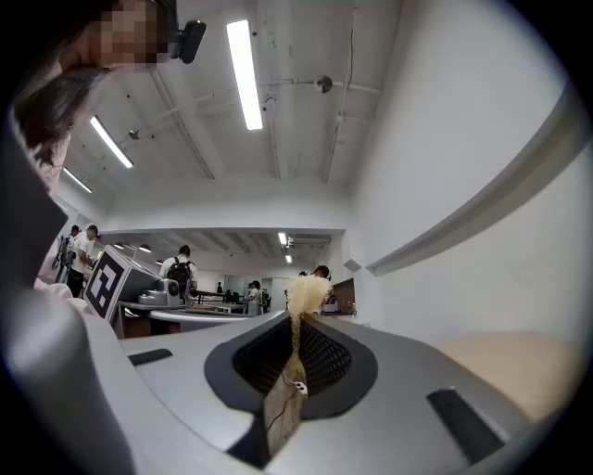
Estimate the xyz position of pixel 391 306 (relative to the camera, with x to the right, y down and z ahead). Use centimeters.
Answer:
(108.6, 77.2, 136.0)

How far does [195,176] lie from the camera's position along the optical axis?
107.56 inches

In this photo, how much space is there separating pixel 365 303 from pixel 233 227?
7.757 feet

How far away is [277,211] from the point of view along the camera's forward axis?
2349 mm

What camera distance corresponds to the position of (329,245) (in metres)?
4.582

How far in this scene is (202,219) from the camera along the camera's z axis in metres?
2.328

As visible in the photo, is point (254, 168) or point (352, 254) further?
point (254, 168)

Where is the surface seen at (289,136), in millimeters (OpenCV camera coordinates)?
(-128, -1628, 1924)

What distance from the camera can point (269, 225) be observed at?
2.256 meters

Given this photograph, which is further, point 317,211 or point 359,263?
point 317,211

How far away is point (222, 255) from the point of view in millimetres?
5214

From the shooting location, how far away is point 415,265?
3.499 feet

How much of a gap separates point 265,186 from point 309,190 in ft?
2.794

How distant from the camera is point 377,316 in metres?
1.548

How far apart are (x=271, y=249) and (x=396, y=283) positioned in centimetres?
448.0

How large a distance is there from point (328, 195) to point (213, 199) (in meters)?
2.227

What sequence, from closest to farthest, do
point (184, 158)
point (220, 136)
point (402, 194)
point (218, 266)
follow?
point (402, 194), point (220, 136), point (184, 158), point (218, 266)

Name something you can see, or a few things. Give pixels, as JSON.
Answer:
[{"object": "scrubber", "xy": [304, 293]}]
